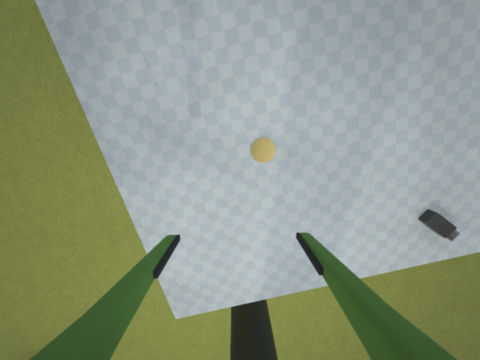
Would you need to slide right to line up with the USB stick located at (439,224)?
yes
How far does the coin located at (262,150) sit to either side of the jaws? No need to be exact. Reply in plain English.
Roughly 24 millimetres to the right for the coin located at (262,150).
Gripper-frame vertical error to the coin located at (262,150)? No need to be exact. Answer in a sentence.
Jog 52 millimetres up.
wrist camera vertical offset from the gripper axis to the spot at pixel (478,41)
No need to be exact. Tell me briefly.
146 millimetres up.
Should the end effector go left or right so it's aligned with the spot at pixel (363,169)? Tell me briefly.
Confirmed: right.
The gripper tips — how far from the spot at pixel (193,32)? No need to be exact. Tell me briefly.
167 millimetres from the fingertips.
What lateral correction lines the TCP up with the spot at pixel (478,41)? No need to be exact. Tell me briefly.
Just about 211 millimetres to the right.
